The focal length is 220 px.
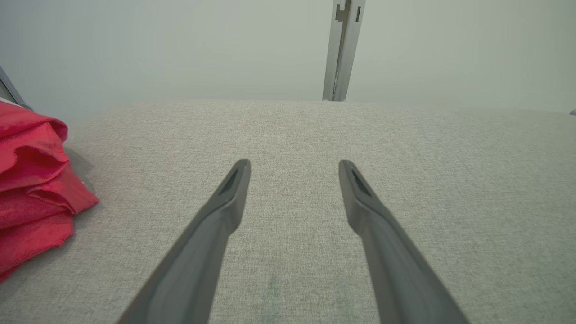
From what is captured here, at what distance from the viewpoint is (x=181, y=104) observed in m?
0.390

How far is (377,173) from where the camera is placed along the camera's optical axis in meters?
0.243

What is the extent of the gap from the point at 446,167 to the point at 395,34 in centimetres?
49.6

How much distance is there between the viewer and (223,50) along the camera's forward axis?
60.1 cm

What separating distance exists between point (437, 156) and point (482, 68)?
0.624 m

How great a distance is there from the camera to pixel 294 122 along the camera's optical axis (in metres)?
0.329

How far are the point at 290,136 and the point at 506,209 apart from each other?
9.67 inches

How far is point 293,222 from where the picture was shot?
19.6 centimetres

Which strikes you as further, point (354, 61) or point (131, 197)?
point (354, 61)

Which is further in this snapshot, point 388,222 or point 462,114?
point 462,114

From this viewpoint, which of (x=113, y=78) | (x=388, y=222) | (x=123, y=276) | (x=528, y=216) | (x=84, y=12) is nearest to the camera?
(x=388, y=222)

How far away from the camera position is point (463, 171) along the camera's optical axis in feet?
0.815

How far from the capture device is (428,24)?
0.577m

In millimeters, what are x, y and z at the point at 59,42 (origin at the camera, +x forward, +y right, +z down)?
(561, -634, -308)

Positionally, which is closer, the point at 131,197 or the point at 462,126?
the point at 131,197

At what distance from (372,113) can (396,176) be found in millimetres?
157

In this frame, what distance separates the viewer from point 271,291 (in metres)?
0.155

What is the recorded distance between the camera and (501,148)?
0.289 metres

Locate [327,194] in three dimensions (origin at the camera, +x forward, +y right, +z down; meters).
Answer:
(0.219, 0.039, 0.041)

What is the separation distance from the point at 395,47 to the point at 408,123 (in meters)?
0.395

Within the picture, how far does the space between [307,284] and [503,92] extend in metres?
0.943

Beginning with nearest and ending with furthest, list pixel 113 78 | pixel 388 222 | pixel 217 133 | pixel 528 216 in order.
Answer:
pixel 388 222 < pixel 528 216 < pixel 217 133 < pixel 113 78

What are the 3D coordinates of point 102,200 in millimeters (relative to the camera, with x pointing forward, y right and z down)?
(212, -187, 47)
